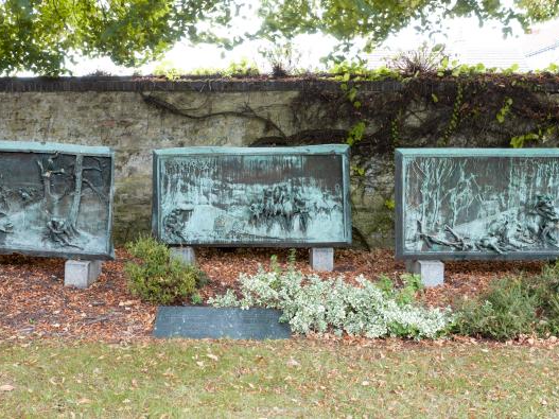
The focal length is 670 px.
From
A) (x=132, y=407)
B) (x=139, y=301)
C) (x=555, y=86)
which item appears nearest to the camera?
(x=132, y=407)

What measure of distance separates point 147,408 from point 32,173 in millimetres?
4165

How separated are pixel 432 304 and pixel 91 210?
13.1ft

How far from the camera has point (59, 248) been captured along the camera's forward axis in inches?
304

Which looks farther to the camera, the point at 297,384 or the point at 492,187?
the point at 492,187

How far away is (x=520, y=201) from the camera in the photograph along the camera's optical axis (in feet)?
27.4

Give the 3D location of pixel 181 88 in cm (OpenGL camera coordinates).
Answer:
(-152, 188, -1027)

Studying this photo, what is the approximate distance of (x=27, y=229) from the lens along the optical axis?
7.77 metres

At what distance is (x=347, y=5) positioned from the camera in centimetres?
850

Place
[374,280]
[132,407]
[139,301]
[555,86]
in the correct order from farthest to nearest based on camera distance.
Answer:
[555,86] > [374,280] > [139,301] > [132,407]

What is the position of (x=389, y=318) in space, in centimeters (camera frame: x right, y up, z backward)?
(105, -104, -639)

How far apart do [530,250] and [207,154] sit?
14.0 feet

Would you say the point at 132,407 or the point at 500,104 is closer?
the point at 132,407

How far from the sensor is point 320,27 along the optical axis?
9623 mm

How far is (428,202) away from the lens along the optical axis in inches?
323

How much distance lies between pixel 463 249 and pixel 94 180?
4519 millimetres

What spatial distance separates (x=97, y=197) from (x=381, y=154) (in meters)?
4.60

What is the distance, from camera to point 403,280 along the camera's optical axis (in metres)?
7.88

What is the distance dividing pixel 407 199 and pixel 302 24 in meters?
3.10

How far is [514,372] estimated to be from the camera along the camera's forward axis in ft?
17.8

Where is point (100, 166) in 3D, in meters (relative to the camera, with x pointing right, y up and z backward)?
(-2.09, 0.51, -7.67)

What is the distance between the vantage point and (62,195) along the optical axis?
7704mm

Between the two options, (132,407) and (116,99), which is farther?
(116,99)
